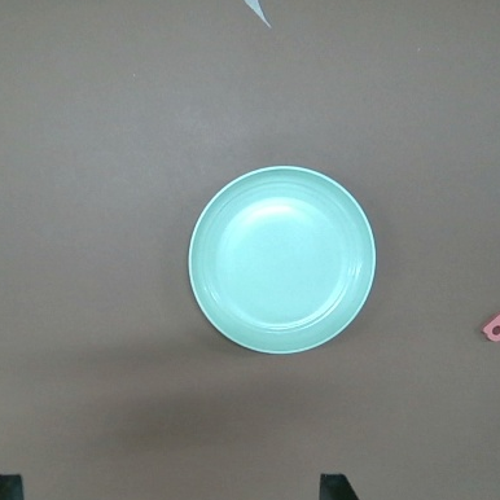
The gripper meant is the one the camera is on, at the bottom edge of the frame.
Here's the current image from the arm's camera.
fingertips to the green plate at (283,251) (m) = 0.406
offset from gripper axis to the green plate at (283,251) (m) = right 0.094, up 0.076
